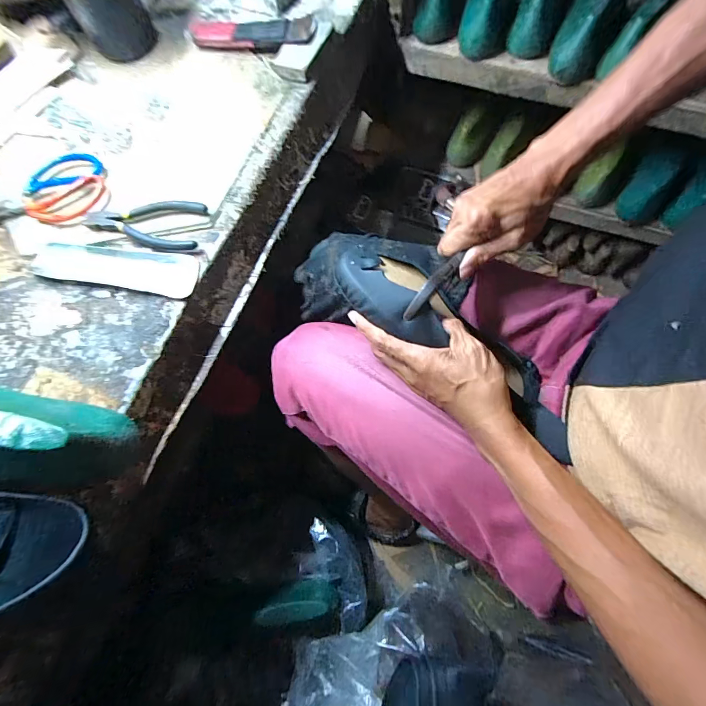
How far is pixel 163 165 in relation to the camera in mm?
504

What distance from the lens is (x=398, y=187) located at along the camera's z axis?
86.1cm

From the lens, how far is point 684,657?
0.234 metres

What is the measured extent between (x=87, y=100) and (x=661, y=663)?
0.849 meters

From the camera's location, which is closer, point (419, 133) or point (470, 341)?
point (470, 341)

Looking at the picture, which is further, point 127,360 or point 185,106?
point 185,106

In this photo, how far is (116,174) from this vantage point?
0.493m

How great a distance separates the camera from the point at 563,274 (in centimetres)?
102.5

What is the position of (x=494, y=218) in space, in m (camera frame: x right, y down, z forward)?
(0.140, -0.133, 0.369)

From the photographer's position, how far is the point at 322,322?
1.675 ft

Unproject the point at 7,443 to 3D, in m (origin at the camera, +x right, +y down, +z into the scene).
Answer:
(-0.263, 0.069, 0.284)

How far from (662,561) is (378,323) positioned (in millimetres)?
292

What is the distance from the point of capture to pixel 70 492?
358 millimetres

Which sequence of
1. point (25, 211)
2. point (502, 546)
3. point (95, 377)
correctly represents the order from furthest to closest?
point (25, 211), point (95, 377), point (502, 546)

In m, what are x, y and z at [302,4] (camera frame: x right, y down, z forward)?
(-0.077, -0.536, 0.574)

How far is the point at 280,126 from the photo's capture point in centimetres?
49.8

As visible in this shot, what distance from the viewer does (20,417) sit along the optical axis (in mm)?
292

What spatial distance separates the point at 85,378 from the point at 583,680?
820 mm

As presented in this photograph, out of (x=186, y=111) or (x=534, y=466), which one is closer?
(x=534, y=466)

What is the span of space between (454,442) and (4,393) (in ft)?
1.383

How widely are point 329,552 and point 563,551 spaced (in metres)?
0.479

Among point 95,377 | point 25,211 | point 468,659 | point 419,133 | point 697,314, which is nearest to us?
point 697,314

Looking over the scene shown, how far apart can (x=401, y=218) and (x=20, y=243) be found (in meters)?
0.701
